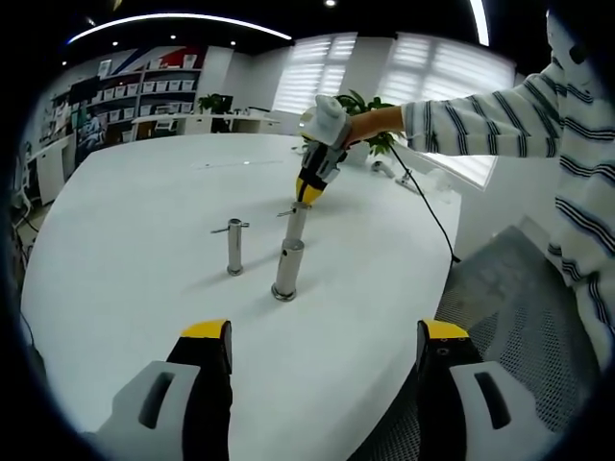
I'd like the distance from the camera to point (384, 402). 124 mm.
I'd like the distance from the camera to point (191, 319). 144 mm.
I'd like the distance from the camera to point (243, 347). 142 mm.
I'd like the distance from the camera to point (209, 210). 294 mm.
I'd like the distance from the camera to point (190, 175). 387 mm.
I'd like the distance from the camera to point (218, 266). 208 mm.
